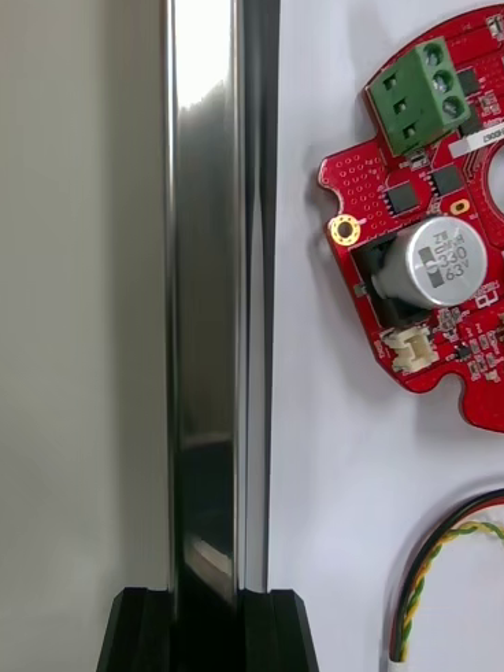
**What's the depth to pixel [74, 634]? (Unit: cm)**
11.5 centimeters

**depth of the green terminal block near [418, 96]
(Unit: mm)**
112 millimeters

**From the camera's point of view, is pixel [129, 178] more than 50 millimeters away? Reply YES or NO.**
YES

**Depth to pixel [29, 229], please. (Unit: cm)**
10.3 centimeters

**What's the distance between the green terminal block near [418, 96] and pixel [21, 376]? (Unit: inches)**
3.9 inches

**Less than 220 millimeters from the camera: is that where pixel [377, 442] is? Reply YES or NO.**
YES

